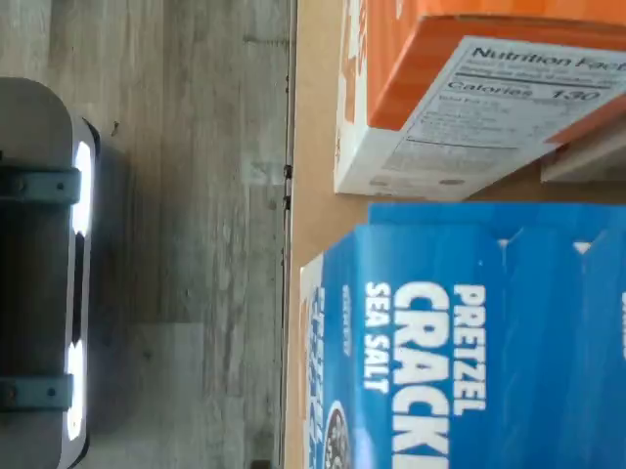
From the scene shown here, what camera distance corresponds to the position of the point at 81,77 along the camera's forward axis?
1.05 m

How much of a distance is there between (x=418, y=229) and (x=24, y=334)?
678mm

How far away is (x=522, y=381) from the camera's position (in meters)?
0.11

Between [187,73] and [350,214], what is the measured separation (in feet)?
2.72

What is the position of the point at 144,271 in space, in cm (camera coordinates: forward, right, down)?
(102.3, -30.6, 4.5)

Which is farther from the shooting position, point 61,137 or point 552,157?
point 61,137

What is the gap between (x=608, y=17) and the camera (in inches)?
4.84

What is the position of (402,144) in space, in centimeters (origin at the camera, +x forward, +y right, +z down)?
(21.8, 3.0, -3.7)

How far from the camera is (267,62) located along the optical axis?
1.08 metres

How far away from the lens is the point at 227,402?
39.82 inches

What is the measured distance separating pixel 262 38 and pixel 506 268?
1048mm

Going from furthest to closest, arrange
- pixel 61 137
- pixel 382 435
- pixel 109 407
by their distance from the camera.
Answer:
pixel 109 407
pixel 61 137
pixel 382 435

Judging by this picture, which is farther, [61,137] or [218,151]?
[218,151]

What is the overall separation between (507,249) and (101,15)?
111.7 cm

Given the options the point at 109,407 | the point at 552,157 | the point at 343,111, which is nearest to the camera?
the point at 343,111

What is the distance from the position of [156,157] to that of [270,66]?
26.3cm

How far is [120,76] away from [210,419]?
62.0 cm

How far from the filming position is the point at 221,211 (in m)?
1.04

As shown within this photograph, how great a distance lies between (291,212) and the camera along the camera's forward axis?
12.95 inches

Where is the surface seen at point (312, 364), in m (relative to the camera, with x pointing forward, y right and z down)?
(0.208, -0.003, 0.042)

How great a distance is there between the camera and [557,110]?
171mm

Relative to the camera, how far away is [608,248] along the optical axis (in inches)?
4.54
